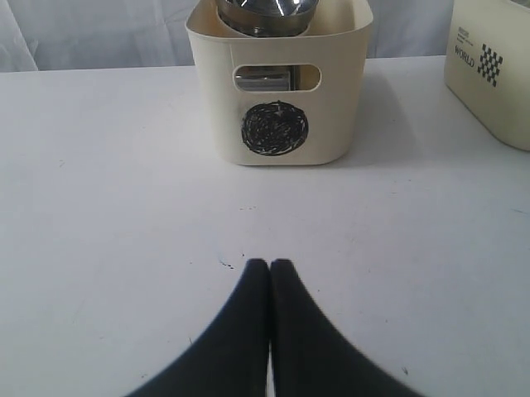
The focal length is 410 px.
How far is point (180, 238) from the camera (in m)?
0.356
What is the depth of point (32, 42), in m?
0.737
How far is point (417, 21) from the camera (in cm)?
70.6
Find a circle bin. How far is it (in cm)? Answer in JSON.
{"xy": [273, 126], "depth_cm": 40.5}
